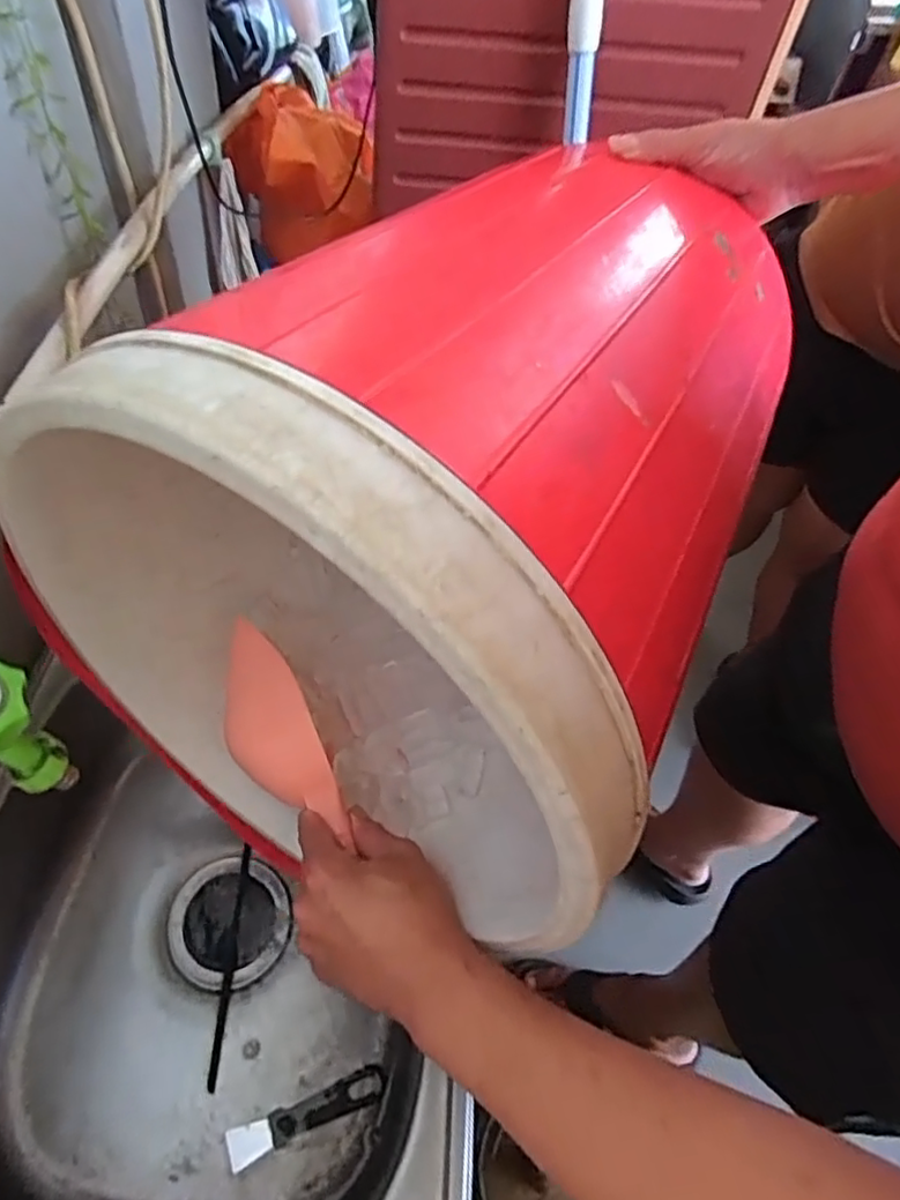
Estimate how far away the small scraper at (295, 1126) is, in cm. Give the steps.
Opposite edges: (227, 1157), (386, 1075)
Physical size ≈ 13.9 cm
Apparent size = √((386 - 227)² + (1157 - 1075)²) = 179 px
Focal length ≈ 670 px
Distance = focal length × physical size / apparent size = 670 × 13.9 / 179 = 52.0 cm
